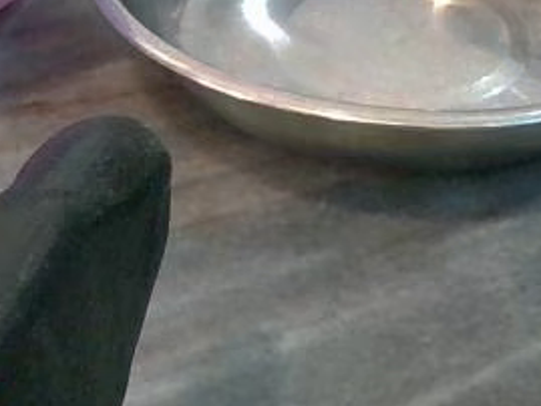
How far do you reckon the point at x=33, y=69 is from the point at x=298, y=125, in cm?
~8.3 cm
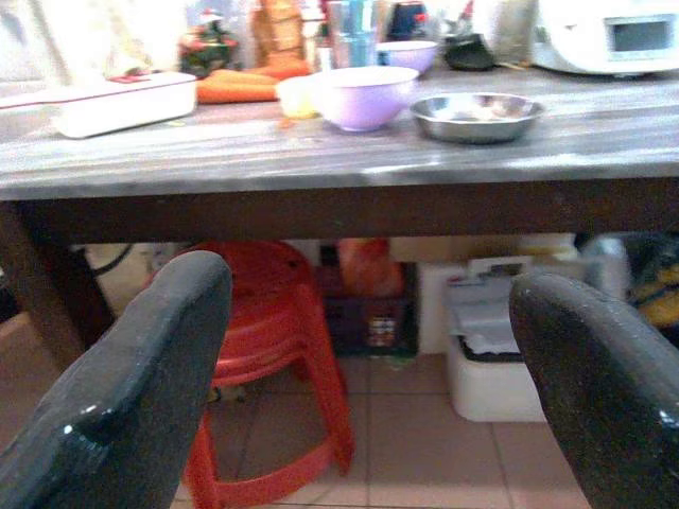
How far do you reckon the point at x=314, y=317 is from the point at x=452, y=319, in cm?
~34.1 cm
